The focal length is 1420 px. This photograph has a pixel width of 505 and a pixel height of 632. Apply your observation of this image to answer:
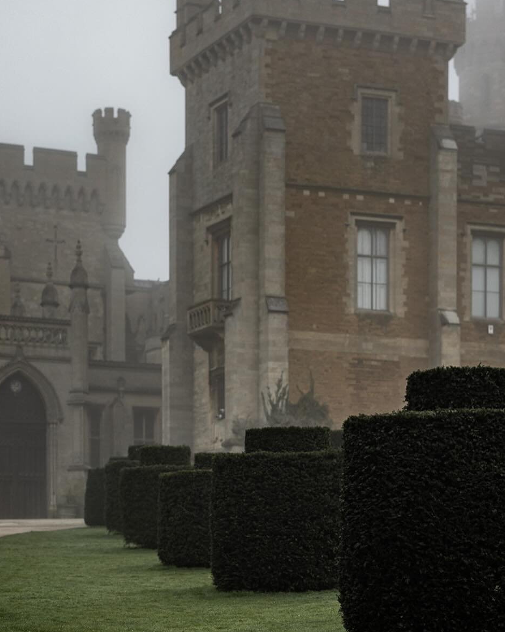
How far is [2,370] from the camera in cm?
4808

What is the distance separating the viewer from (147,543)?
22.8 m

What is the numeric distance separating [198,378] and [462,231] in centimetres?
938

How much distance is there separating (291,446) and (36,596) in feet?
11.3

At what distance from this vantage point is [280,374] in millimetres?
39974

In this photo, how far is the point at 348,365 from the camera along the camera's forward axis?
41.7 metres

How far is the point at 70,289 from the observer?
6642 cm

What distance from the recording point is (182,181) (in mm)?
45693

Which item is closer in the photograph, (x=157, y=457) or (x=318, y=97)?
(x=157, y=457)

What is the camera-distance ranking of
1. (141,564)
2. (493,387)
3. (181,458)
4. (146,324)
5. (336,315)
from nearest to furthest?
(493,387) < (141,564) < (181,458) < (336,315) < (146,324)

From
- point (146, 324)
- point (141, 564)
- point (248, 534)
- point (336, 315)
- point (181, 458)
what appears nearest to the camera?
point (248, 534)

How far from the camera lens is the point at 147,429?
53587 millimetres

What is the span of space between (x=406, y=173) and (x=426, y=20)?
4.88 m

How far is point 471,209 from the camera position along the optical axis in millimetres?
44116

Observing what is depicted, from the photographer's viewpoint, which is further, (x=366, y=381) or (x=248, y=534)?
(x=366, y=381)

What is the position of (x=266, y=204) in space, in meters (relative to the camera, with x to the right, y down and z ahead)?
(0.40, -3.20, 40.79)

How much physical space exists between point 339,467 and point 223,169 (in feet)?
95.1

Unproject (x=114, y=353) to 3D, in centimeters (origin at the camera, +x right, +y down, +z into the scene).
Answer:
(-644, 174, 6602)

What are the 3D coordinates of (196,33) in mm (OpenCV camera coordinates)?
(-1812, -9160, 45745)

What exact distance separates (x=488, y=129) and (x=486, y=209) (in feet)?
19.1

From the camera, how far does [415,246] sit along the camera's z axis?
142 ft

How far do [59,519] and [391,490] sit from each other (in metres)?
35.2
